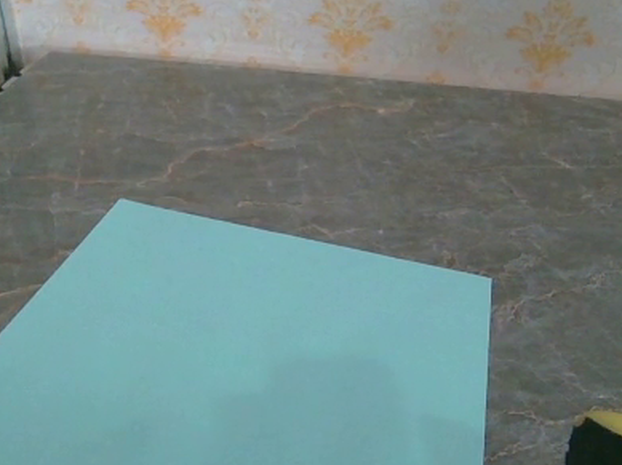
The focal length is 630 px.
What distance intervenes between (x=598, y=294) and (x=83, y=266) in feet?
0.770

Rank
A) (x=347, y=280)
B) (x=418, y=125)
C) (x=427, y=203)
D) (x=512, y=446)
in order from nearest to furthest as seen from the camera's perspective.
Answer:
(x=512, y=446) → (x=347, y=280) → (x=427, y=203) → (x=418, y=125)

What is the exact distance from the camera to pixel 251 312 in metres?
0.270

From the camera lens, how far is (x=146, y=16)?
1.563 feet

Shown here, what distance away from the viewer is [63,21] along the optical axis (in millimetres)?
484

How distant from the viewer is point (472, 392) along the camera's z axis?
0.245 m

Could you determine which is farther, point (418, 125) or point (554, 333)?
point (418, 125)

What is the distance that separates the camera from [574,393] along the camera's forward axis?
24.8 centimetres

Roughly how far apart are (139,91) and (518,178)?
0.851 feet

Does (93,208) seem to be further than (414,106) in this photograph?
No

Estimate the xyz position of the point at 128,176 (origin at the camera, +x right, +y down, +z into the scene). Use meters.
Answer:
(-0.104, -0.032, 0.350)

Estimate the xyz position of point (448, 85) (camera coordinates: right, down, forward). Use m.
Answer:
(0.100, -0.108, 0.471)

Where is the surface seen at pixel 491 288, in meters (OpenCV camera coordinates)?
(0.081, 0.025, 0.294)

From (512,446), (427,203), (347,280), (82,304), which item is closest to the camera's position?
(512,446)

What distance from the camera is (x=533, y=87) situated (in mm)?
481

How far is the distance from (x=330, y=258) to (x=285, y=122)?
0.460ft

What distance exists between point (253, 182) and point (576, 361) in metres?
0.183

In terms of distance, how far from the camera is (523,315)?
0.281 metres

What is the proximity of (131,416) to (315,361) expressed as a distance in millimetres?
73

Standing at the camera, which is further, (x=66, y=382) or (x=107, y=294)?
(x=107, y=294)

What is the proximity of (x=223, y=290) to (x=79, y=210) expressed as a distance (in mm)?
99

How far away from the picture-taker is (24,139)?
0.377 meters

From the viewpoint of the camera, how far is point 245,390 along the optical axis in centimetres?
23.6
